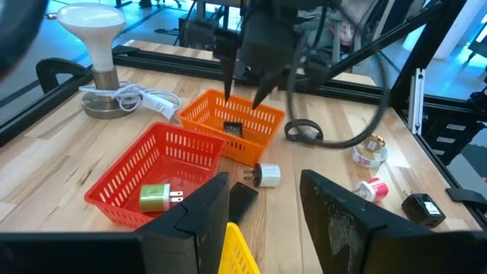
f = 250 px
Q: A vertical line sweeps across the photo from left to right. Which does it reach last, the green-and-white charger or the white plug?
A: the white plug
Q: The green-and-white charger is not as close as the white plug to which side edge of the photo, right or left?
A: right
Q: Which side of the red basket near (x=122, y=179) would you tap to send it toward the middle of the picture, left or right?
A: left
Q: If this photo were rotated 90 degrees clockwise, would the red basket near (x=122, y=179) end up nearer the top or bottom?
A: top
